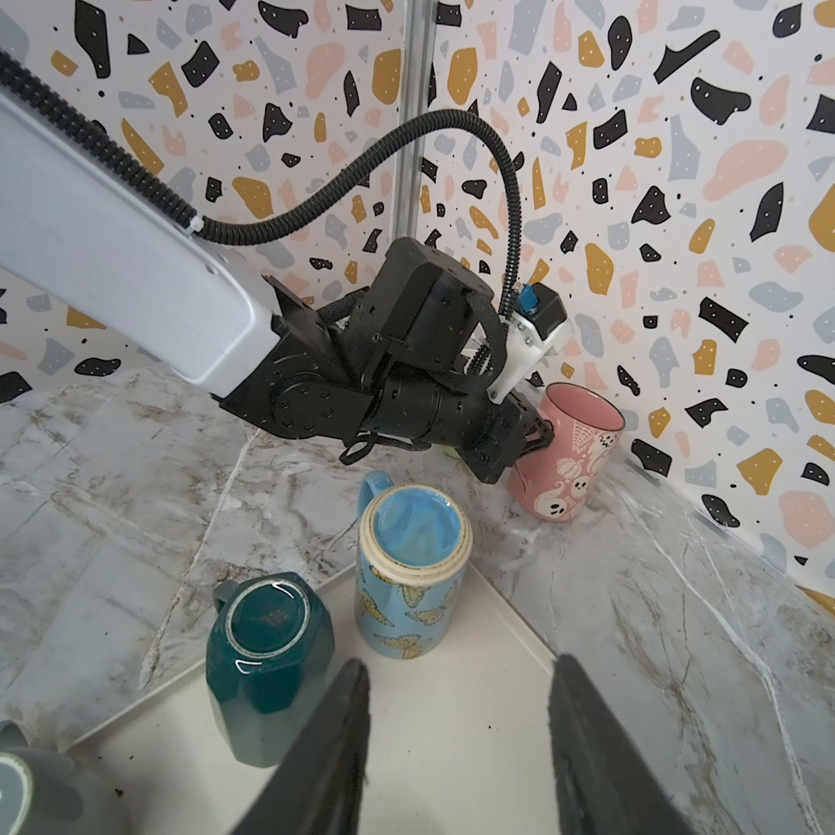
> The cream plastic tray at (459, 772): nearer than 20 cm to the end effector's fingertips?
nope
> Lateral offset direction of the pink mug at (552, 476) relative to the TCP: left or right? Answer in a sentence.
The pink mug at (552, 476) lies to the gripper's right.
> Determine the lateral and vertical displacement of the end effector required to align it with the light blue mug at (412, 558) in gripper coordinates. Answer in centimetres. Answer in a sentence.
To center the light blue mug at (412, 558) on the tool axis, the gripper moves 3.0 cm to the left and 14.3 cm down.
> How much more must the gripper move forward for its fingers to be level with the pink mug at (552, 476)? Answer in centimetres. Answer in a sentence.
The pink mug at (552, 476) lies ahead of the gripper tips, along the gripper axis, by 33.3 cm.
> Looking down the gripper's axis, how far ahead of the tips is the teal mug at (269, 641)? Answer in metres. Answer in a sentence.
The approach depth from the fingertips to the teal mug at (269, 641) is about 0.126 m.
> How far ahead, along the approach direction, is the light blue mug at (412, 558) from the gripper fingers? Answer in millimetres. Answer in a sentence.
The forward distance from the fingertips along the gripper's pointing direction to the light blue mug at (412, 558) is 187 mm.
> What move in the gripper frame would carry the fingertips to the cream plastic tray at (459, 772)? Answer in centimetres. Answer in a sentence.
Using the gripper's own axes, the move from the fingertips to the cream plastic tray at (459, 772) is 0.1 cm to the right, 27.8 cm down and 13.0 cm forward.
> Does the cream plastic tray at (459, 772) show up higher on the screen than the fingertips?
Nope.
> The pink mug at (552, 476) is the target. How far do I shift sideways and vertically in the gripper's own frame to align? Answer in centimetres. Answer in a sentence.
The in-plane displacement from the gripper axis to the pink mug at (552, 476) amounts to 9.6 cm to the right and 17.9 cm down.
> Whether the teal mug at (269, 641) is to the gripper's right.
nope
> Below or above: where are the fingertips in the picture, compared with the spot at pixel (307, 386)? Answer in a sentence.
The fingertips appear below the spot at pixel (307, 386) in the picture.
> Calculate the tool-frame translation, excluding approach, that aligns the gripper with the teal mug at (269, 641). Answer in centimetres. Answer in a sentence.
To center the teal mug at (269, 641) on the tool axis, the gripper moves 10.8 cm to the left and 14.4 cm down.
